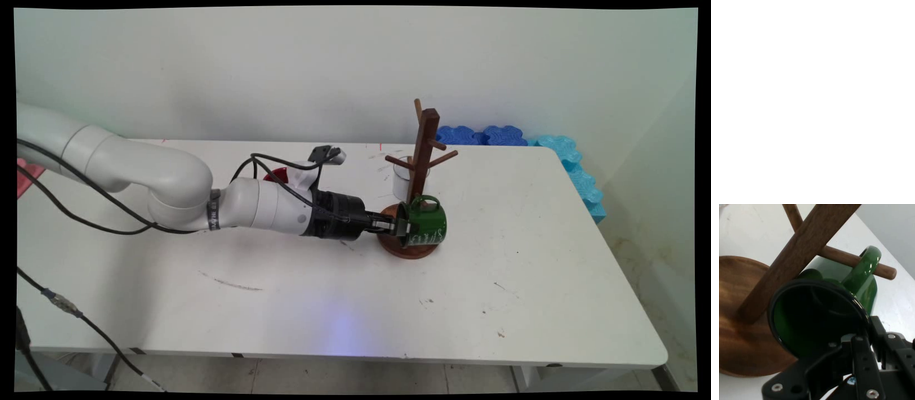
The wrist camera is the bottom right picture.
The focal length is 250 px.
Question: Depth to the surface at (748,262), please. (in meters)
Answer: about 0.331 meters

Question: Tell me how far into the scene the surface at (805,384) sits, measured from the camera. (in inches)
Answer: about 4.4 inches

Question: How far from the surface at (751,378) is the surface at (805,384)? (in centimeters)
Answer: about 17.1 centimeters

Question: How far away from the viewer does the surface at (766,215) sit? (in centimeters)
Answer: about 42.2 centimeters

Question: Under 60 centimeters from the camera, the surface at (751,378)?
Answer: yes

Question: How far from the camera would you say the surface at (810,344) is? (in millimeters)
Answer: about 233 millimeters

